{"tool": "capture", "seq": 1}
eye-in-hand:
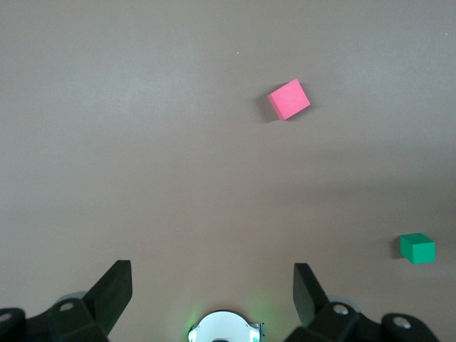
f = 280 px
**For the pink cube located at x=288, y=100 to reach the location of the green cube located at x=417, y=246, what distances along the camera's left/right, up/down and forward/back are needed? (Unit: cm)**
right by 30.5 centimeters, down by 31.3 centimeters, forward by 6.4 centimeters

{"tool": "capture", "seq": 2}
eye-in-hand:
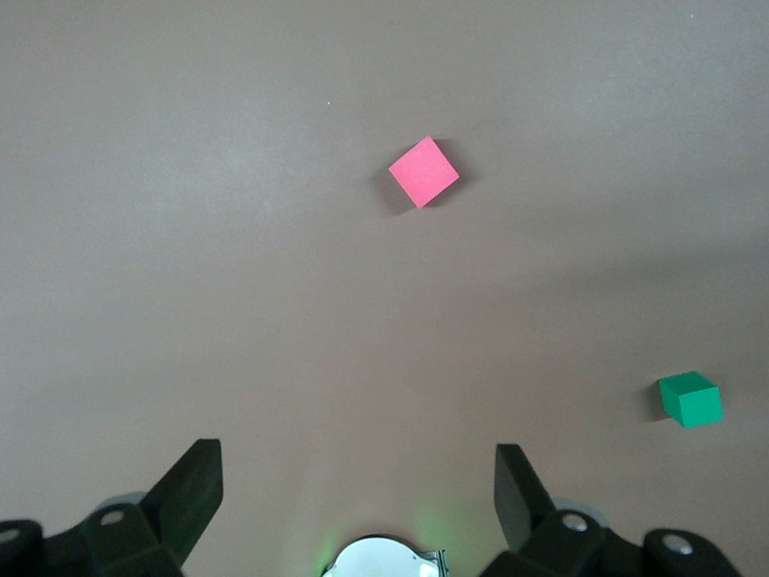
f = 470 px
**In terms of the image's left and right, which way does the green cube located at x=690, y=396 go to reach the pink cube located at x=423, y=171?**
left

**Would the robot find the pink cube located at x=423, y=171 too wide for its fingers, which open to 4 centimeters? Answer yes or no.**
yes

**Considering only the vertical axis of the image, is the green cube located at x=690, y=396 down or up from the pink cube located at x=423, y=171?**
down

